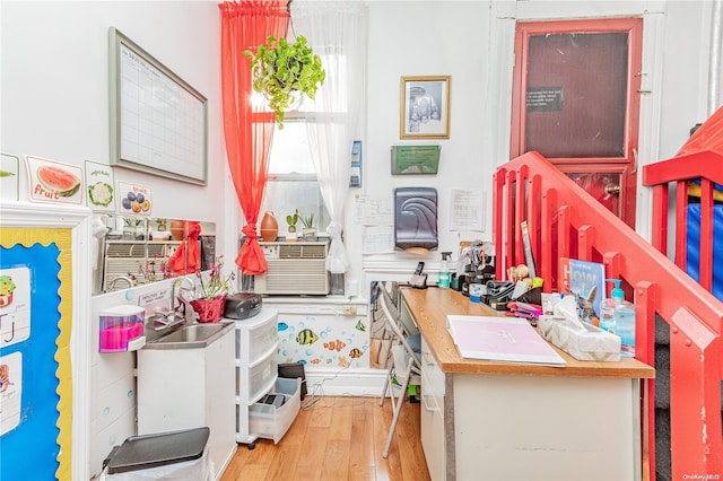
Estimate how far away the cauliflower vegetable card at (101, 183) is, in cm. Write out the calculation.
Edge pixels: (98, 162), (101, 211)
Actual span: about 20.2 cm
Span in the image = sqrt((101 - 98)^2 + (211 - 162)^2) = 49 px
Focal length: about 320 px
Distance = focal length * actual span / span in the image = 320 * 20.2 / 49 = 131.9 cm
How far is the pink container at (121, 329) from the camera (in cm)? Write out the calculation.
Edge pixels: (121, 305), (121, 352)
Actual span: about 19.1 cm
Span in the image = 352 - 305 = 47 px
Distance = focal length * actual span / span in the image = 320 * 19.1 / 47 = 130.0 cm
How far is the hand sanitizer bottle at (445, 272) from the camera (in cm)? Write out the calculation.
Edge pixels: (447, 252), (443, 288)
Actual span: about 25.0 cm
Span in the image = sqrt((447 - 443)^2 + (288 - 252)^2) = 36 px
Distance = focal length * actual span / span in the image = 320 * 25.0 / 36 = 222.2 cm
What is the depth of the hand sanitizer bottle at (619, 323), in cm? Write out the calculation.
Edge pixels: (621, 280), (621, 354)
Actual span: about 24.1 cm
Span in the image = 354 - 280 = 74 px
Distance = focal length * actual span / span in the image = 320 * 24.1 / 74 = 104.2 cm
